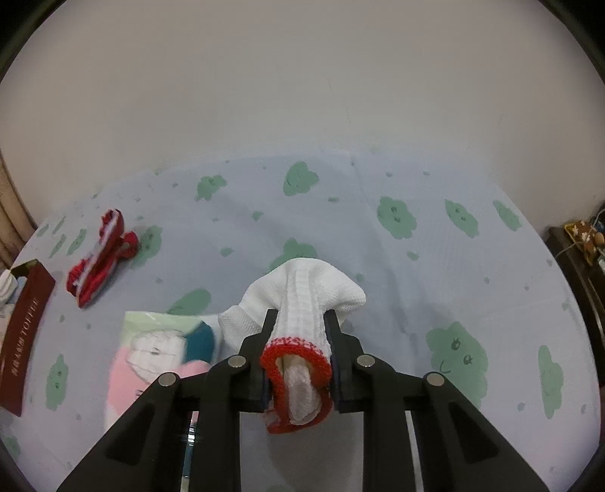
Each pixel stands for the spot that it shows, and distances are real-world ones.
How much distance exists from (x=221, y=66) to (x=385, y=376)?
38.2 centimetres

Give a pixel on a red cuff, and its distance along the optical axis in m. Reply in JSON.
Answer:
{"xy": [295, 346], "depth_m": 0.072}

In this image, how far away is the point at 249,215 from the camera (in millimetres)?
251

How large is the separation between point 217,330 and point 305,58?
0.34 metres

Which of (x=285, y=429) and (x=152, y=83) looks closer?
(x=285, y=429)

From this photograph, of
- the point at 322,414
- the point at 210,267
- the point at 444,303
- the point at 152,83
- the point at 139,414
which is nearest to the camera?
the point at 139,414

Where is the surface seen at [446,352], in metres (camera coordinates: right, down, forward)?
(0.099, 0.065, 0.127)

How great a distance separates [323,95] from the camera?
27.1 centimetres

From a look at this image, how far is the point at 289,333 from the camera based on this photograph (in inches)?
3.04

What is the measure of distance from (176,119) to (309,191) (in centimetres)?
25.9

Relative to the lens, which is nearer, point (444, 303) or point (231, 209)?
point (444, 303)

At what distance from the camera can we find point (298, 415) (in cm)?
7.7

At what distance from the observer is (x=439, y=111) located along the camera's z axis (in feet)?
0.85

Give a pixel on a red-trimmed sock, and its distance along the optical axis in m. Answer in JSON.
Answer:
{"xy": [100, 257], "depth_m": 0.177}

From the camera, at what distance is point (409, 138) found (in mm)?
303

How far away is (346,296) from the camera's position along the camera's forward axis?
0.12 metres

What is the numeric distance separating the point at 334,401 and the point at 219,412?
0.126 feet

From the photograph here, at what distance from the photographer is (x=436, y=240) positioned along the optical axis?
0.21 metres

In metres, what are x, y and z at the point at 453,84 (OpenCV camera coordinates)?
(0.230, -0.261, 0.222)
